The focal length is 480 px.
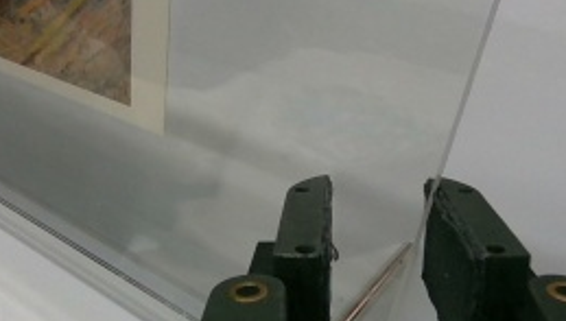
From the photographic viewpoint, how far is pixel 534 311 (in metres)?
0.06

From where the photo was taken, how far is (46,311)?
18.0 centimetres

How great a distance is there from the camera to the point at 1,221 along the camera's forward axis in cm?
21.3

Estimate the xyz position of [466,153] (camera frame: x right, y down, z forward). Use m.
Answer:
(0.079, -0.003, 0.197)

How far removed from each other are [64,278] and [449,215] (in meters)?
0.16

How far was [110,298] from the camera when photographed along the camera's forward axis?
0.18 meters

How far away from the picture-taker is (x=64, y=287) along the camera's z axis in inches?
7.34

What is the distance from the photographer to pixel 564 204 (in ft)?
0.57

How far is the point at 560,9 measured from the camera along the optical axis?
0.26 metres

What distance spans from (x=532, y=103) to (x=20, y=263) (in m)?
0.23

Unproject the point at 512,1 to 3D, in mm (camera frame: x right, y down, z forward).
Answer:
(135, -94, 270)

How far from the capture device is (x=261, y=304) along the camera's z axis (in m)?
0.07

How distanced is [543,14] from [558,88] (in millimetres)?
66

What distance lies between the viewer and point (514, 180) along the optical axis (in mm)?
184

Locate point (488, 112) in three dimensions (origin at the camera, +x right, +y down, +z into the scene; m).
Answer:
(0.095, -0.022, 0.212)
